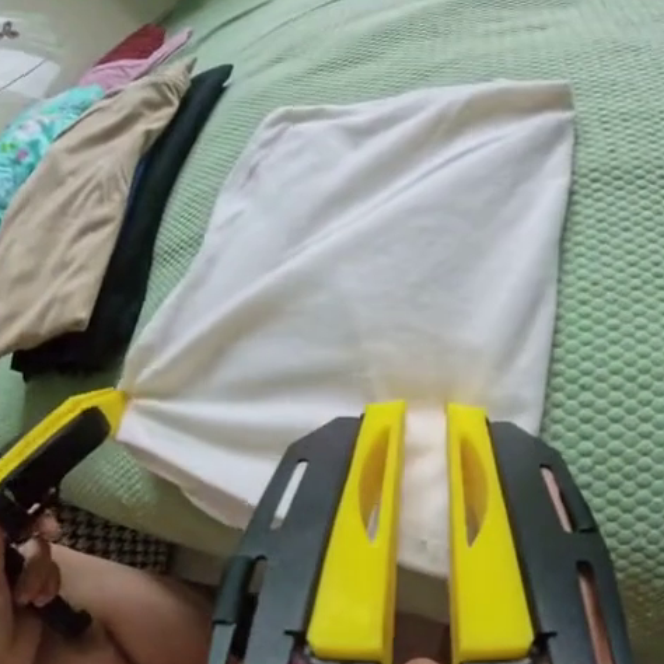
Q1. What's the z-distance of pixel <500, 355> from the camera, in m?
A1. 0.183 m

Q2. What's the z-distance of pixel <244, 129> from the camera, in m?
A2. 0.442 m

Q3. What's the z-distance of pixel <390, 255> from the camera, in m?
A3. 0.230 m

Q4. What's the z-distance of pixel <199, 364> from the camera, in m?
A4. 0.270 m

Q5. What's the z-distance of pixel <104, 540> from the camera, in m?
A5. 0.761 m

